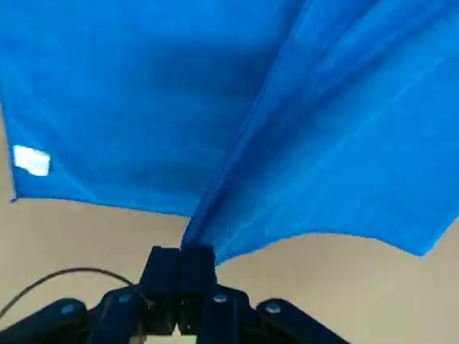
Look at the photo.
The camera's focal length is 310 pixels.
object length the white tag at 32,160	1.3 in
